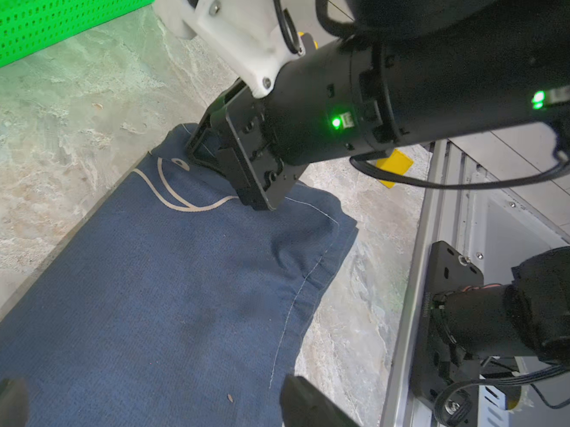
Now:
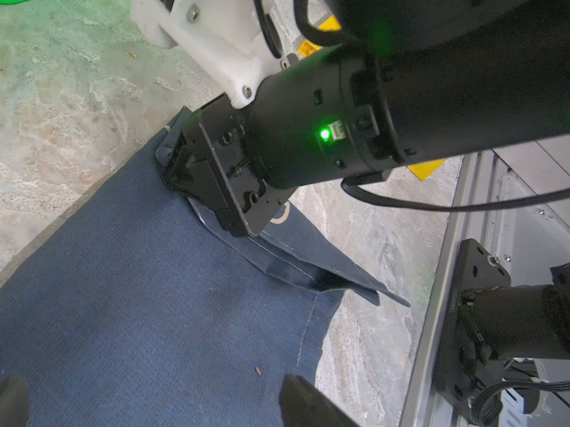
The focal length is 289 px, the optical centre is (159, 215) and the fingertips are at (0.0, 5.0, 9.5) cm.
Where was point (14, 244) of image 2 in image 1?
out of view
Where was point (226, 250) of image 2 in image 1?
[196, 282]
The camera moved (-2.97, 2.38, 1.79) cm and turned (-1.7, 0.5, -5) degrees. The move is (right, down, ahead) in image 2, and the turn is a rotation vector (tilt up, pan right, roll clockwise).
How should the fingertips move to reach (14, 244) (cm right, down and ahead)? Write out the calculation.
Same point in image 1: out of view, so can't triangulate
Estimated depth ≈ 19.6 cm
Right of the camera ≈ -9.8 cm
Down from the camera ≈ 1.8 cm
From the fingertips = (right, down, depth) - fingertips = (-9.8, 1.8, 19.6) - (0.0, 5.0, 9.5) = (-9.8, -3.2, 10.1) cm
If I closed now, would that point be between the fingertips? no
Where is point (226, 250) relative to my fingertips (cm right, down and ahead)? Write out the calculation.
Same point in image 1: (196, 282)
Lens distortion: small
With the camera's turn undone = (196, 282) rotated by (1.7, -0.5, 5) degrees = (188, 276)
Parallax in x = 188 - 226 = -38 px
Pixels from centre = 188 - 159 = 29 px
Depth = (focal length * move right - pixels from centre * move ahead) / parallax = (289 * (-2.97) - 29 * 1.79) / (-38) = (-858.33 - 51.91) / (-38) = -910.24 / (-38) = 24.0 cm
Right of the camera ≈ 5.5 cm
Down from the camera ≈ 2.7 cm
From the fingertips = (right, down, depth) - fingertips = (5.5, 2.7, 24.0) - (0.0, 5.0, 9.5) = (5.5, -2.3, 14.5) cm
If I closed now, would that point be between the fingertips? no
